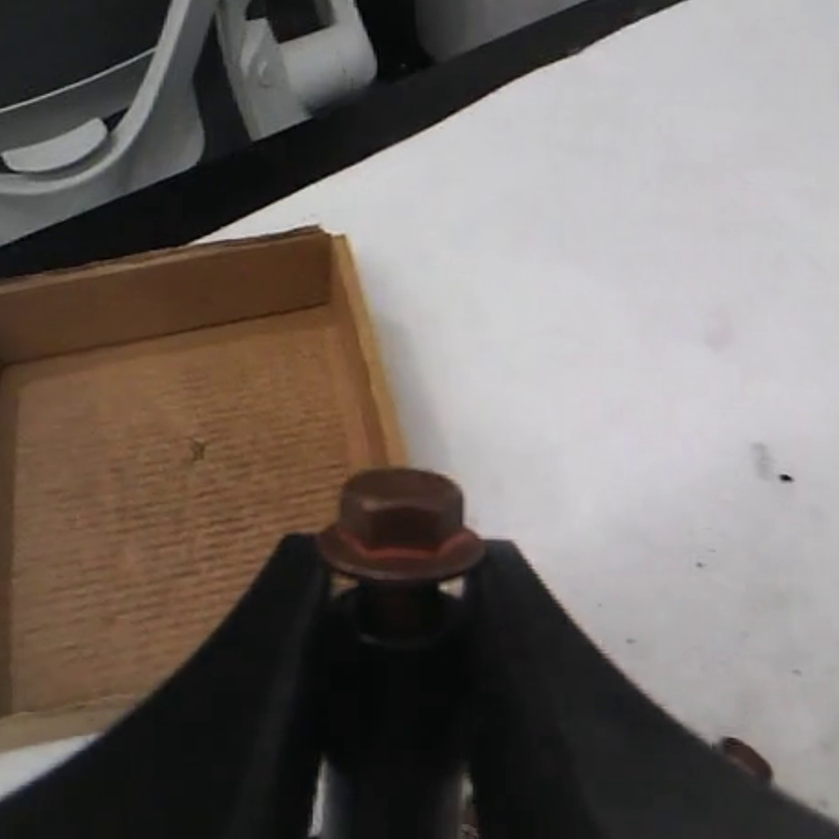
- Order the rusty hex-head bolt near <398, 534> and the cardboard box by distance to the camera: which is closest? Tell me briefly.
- That's the rusty hex-head bolt.
